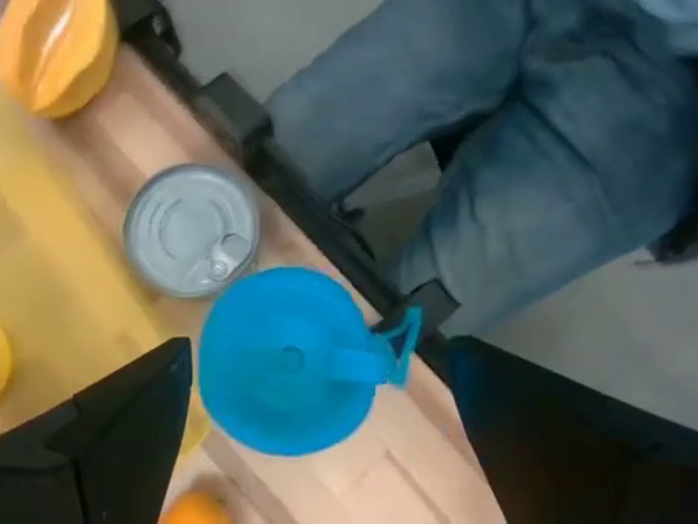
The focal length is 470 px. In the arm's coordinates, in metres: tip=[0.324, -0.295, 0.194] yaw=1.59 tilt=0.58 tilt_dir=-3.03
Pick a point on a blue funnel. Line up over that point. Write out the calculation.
Blue funnel: pixel (285, 358)
Spot straight below the gripper: (327, 352)
Offset right in the picture ≈ -0.011 m
Offset up in the picture ≈ -0.002 m
Picture right, in the arm's axes = (cos(yaw), sin(yaw)) = (cos(1.59), sin(1.59)) = (-0.019, 1.000)
Picture up, in the arm's axes = (-sin(yaw), cos(yaw)) = (-1.000, -0.019)
Move = offset right × picture right + offset up × picture up = -0.011 × (-0.019, 1.000) + (-0.002) × (-1.000, -0.019) = (0.002, -0.011) m
New position = tip + move = (0.324, -0.295) + (0.002, -0.011) = (0.326, -0.306) m
Distance to move = √(0.002² + (-0.011)²) = 0.011 m
Lined up to begin with (within 0.02 m)? 0.011 < 0.02, so yes
